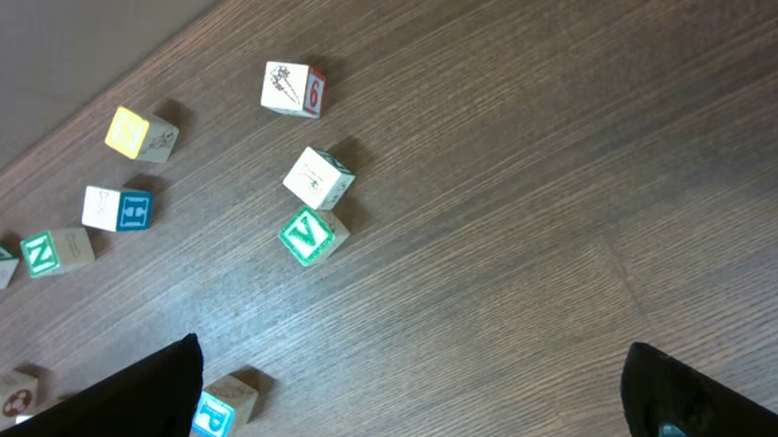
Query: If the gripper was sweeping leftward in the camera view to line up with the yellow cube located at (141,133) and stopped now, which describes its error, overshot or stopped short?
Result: Stopped short
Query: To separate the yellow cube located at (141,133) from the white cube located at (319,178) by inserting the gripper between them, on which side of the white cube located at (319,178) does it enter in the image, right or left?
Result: Left
